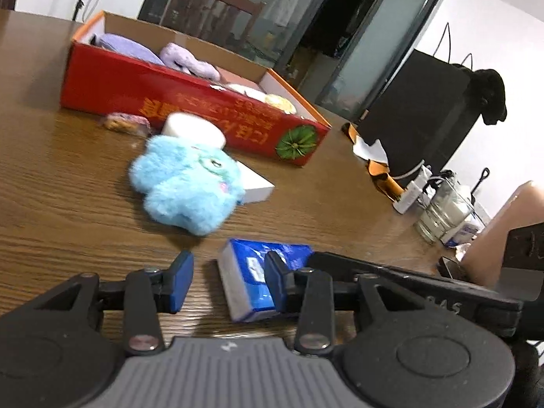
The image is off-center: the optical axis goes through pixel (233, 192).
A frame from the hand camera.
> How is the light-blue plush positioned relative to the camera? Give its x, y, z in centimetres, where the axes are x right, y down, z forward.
-2.8, -0.2, 20.4
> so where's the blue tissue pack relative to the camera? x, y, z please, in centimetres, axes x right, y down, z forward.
0.6, 4.4, 17.5
